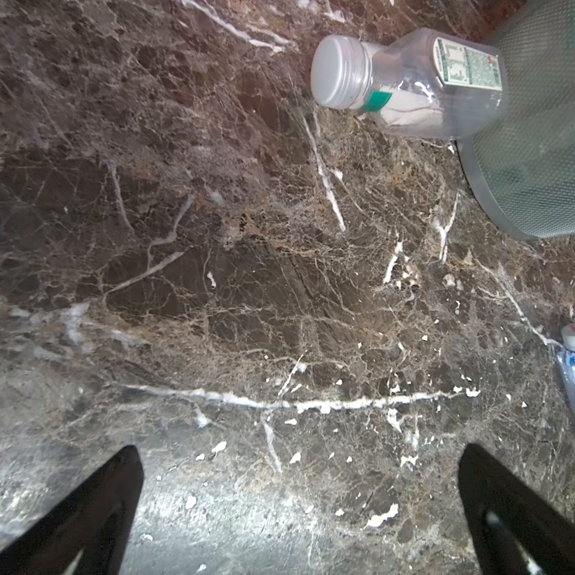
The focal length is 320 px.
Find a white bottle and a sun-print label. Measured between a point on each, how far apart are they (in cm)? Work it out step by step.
White bottle: pixel (429, 85), depth: about 22.5 cm
Sun-print label: pixel (467, 66), depth: about 24.1 cm
Offset across the image: about 4.1 cm
Depth offset = 24.1 - 22.5 = 1.6 cm
Distance = sqrt(offset across the image^2 + depth offset^2) = sqrt(4.1^2 + 1.6^2) = 4.4 cm
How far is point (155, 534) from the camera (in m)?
0.18
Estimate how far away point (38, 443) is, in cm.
15.9
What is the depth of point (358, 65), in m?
0.21
